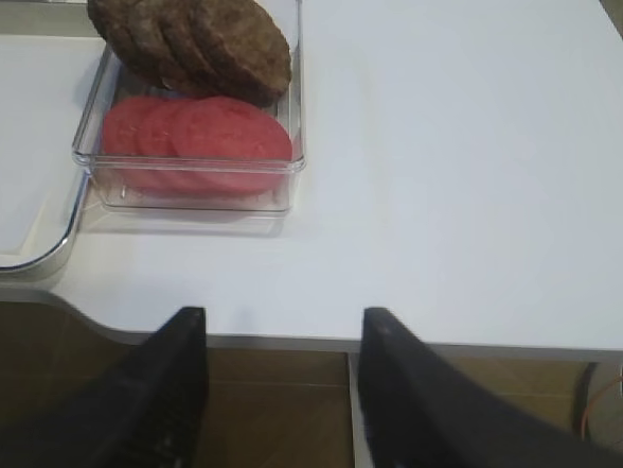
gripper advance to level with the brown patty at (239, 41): 27.5cm
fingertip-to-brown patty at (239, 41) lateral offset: left by 3.0cm
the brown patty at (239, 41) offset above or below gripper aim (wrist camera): up by 6.2cm
